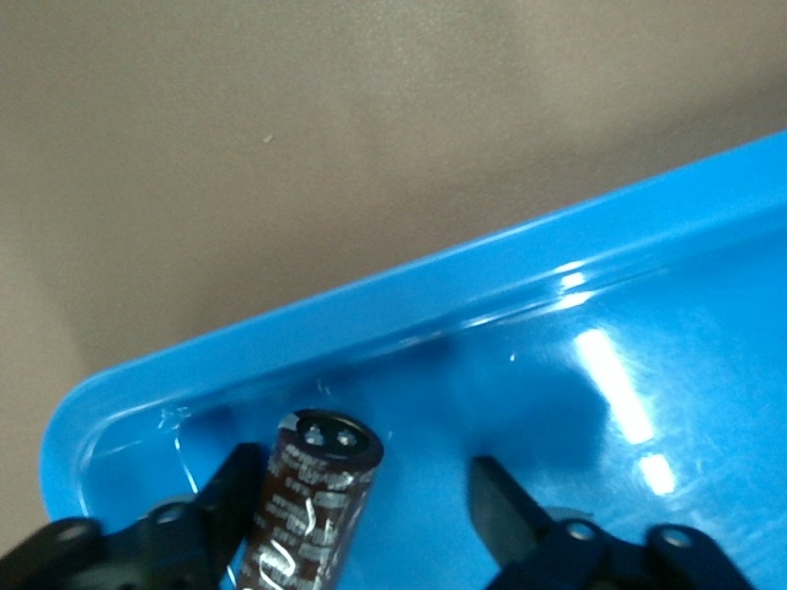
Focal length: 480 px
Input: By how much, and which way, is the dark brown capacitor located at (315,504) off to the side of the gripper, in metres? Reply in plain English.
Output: The side-to-side move that centers the gripper on the dark brown capacitor located at (315,504) is 0.010 metres left.
